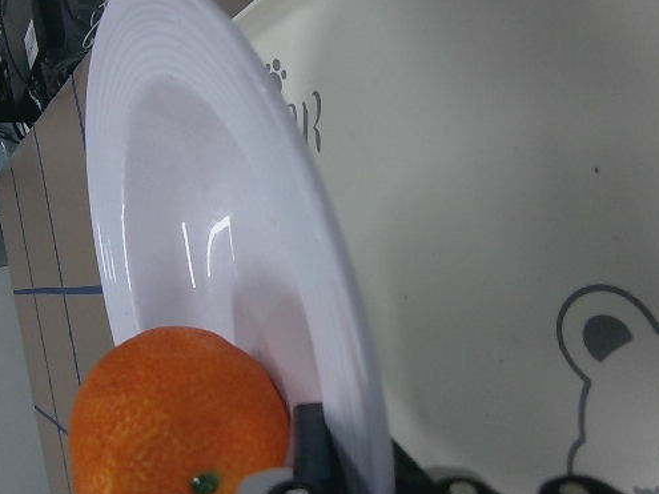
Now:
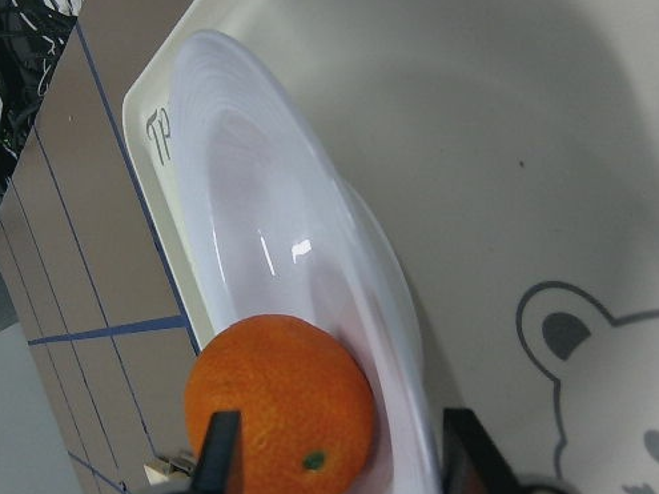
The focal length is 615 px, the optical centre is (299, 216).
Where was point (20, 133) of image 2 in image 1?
[54, 82]
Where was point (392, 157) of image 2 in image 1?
[460, 150]
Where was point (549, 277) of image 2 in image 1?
[602, 280]
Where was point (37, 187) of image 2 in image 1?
[61, 137]
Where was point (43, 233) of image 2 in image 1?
[56, 184]
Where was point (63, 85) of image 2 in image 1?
hidden
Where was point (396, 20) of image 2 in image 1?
[493, 20]
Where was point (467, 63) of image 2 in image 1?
[559, 69]
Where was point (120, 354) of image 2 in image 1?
hidden
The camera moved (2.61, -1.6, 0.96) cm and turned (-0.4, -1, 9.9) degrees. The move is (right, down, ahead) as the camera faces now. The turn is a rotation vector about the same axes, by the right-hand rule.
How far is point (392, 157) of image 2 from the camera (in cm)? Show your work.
Match in image 1: (460, 150)
Lens distortion: small
Without the rotation = (460, 150) rotated by (0.4, 1, -9.9) degrees = (457, 118)
Shift in x = 457 − 392 = 65 px
Pixels from centre = 457 − 299 = 158 px
Depth = (focal length × move right − pixels from centre × move ahead) ÷ shift = (615 × 2.61 − 158 × 0.96) ÷ 65 = (1605.15 − 151.68) ÷ 65 = 1453.47 ÷ 65 = 22.4 cm
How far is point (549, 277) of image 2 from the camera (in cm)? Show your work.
Match in image 1: (602, 280)
Lens distortion: small
Without the rotation = (602, 280) rotated by (0.4, 1, -9.9) degrees = (621, 222)
Shift in x = 621 − 549 = 72 px
Pixels from centre = 621 − 299 = 322 px
Depth = (focal length × move right − pixels from centre × move ahead) ÷ shift = (615 × 2.61 − 322 × 0.96) ÷ 72 = (1605.15 − 309.12) ÷ 72 = 1296.03 ÷ 72 = 18.0 cm
